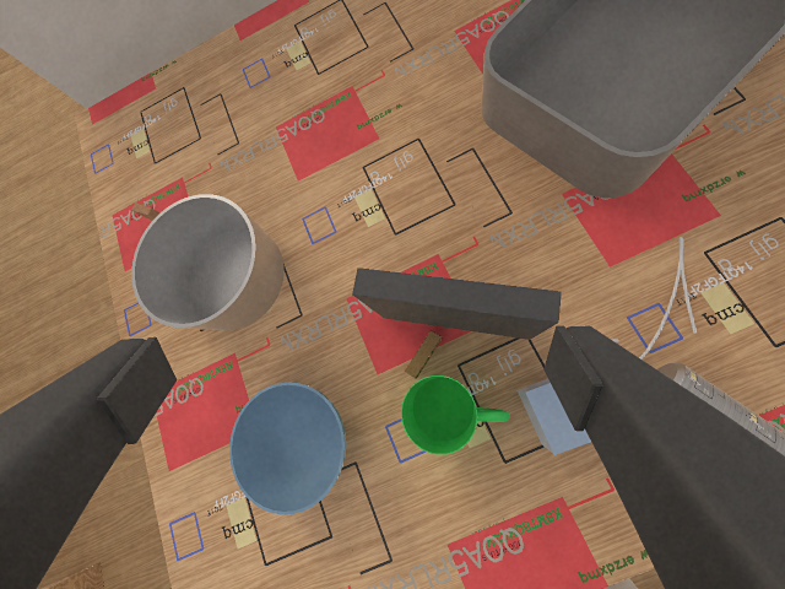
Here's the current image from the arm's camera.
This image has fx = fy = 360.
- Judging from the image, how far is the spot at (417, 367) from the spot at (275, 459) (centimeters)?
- 21 cm
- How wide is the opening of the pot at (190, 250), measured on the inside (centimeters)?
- 16 cm
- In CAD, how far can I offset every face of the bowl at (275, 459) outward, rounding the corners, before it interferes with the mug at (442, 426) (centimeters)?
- 7 cm
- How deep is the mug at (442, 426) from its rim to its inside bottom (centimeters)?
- 7 cm
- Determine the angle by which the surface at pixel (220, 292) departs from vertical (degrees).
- 90 degrees
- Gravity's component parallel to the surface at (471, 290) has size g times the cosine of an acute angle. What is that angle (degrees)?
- 90 degrees
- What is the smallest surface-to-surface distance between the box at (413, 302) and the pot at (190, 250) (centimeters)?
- 14 cm
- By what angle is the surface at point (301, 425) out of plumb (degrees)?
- 90 degrees
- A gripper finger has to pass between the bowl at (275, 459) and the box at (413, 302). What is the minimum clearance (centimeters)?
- 11 cm
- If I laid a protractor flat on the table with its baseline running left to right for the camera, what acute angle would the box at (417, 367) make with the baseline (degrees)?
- 56 degrees
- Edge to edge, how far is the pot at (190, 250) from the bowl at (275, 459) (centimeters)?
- 10 cm
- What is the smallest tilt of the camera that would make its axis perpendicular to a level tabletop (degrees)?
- 17 degrees
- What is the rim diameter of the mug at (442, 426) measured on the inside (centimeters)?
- 7 cm
